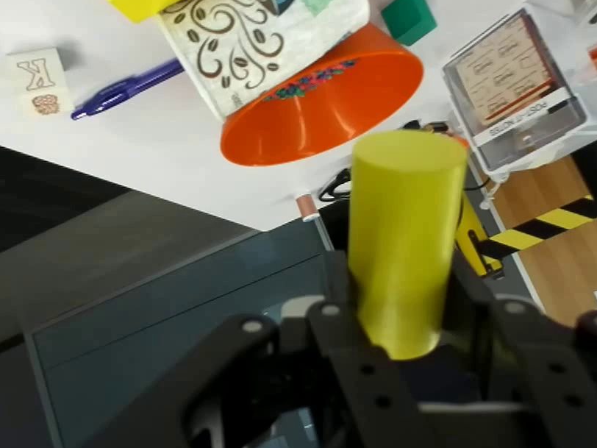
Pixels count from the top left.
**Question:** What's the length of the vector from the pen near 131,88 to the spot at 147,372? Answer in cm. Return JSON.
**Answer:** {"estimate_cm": 349}

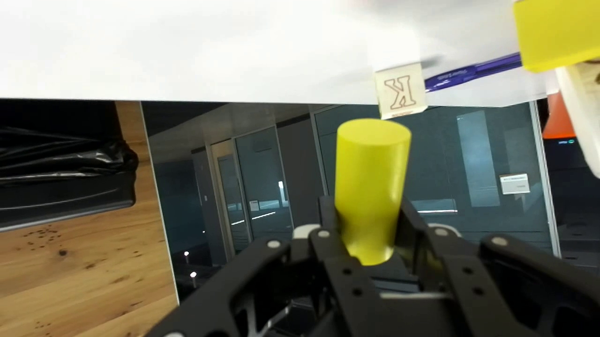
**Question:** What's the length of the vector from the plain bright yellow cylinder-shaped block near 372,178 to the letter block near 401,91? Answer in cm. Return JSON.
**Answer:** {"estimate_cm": 11}

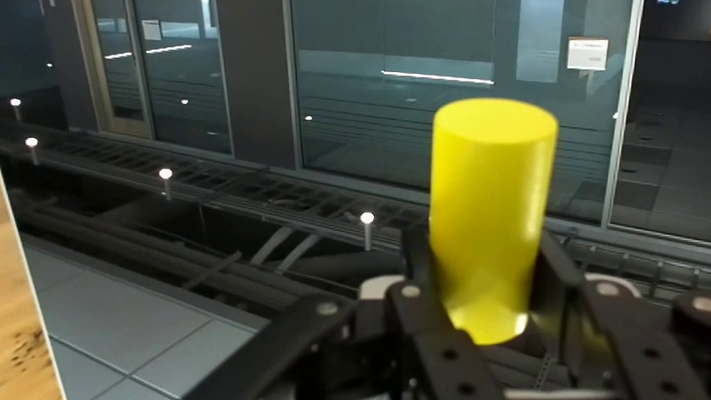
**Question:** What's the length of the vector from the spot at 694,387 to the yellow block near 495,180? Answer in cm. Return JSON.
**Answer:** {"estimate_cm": 6}

